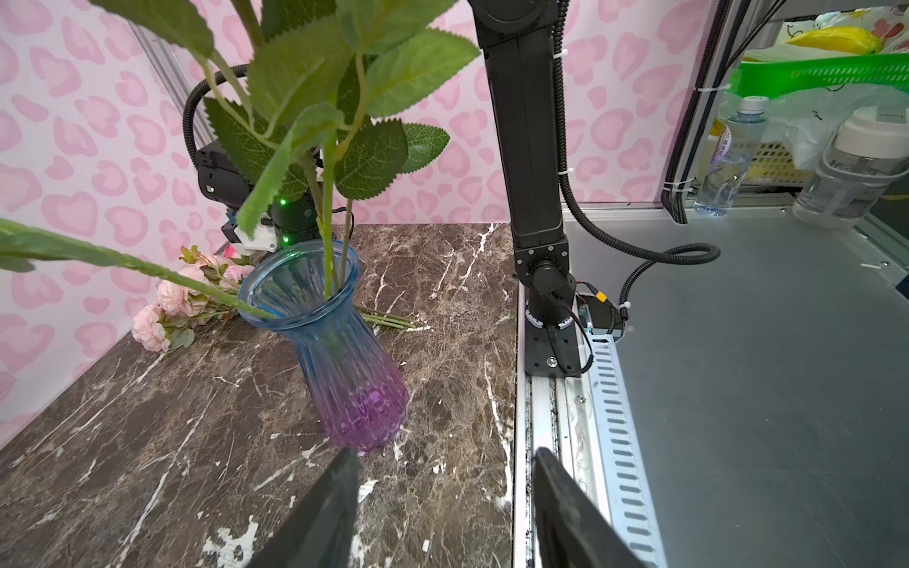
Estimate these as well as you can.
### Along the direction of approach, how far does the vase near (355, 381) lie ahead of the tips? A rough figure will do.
0.17 meters

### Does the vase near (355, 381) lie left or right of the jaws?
left

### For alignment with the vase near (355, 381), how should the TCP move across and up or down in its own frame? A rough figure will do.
left by 0.09 meters / down by 0.13 meters

